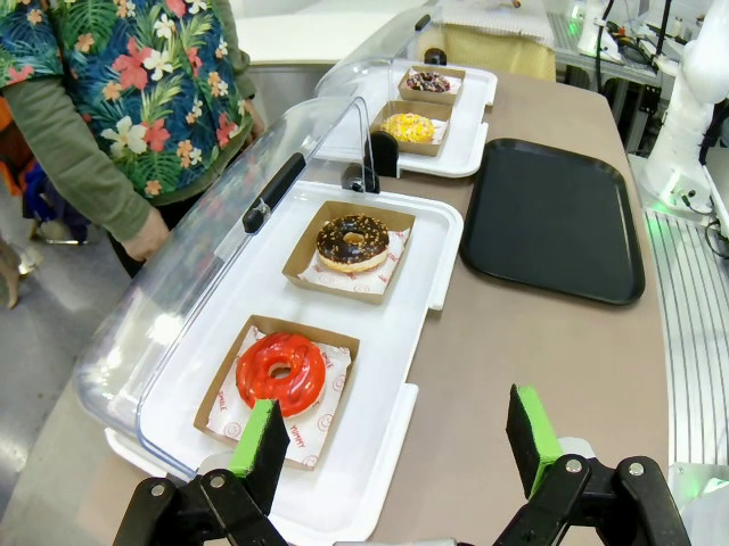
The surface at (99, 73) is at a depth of 462mm.
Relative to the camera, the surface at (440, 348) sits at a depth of 446mm.
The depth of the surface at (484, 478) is 348mm.
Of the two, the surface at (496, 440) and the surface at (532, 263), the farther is the surface at (532, 263).
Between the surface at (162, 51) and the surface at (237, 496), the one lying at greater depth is the surface at (162, 51).
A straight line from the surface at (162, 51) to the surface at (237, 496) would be 669mm long.
